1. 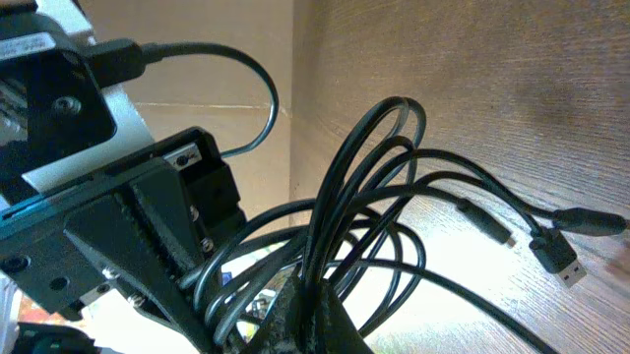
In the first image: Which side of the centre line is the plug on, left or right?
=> right
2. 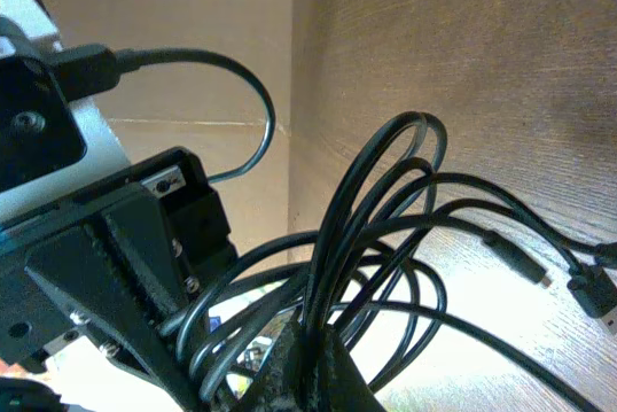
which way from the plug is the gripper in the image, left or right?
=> left
